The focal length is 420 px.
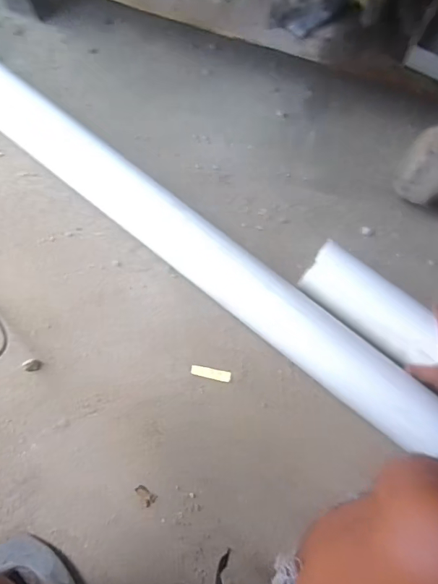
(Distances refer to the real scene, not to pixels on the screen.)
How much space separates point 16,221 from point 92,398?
33.5 cm

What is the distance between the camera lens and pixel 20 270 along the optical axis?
0.688 m

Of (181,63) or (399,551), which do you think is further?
(181,63)

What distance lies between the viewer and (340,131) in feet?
2.496

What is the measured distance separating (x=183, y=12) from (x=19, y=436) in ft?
2.473

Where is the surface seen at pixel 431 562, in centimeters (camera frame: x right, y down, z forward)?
(11.5, 14.7, 22.8)

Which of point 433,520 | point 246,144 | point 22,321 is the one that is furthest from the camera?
point 246,144

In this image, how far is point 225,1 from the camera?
70.5 cm

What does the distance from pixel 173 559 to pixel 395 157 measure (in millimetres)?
741

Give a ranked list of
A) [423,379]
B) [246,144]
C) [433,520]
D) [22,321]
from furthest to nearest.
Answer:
[246,144] > [22,321] > [423,379] > [433,520]

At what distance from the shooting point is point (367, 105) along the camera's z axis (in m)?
0.765

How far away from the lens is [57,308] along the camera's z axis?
680 millimetres

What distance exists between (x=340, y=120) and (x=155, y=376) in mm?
560

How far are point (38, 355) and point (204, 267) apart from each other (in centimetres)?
30.9

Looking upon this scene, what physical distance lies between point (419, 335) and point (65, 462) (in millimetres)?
559

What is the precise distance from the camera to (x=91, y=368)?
668 mm

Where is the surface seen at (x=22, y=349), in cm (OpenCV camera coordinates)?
(-31.8, 9.3, 66.4)

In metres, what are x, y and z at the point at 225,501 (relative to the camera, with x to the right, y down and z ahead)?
(0.009, 0.319, 0.630)

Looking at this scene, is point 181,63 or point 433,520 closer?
point 433,520

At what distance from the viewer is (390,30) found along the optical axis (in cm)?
68.6

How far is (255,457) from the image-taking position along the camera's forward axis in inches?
25.41

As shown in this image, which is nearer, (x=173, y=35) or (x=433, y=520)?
(x=433, y=520)

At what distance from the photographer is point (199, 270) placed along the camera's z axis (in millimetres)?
616
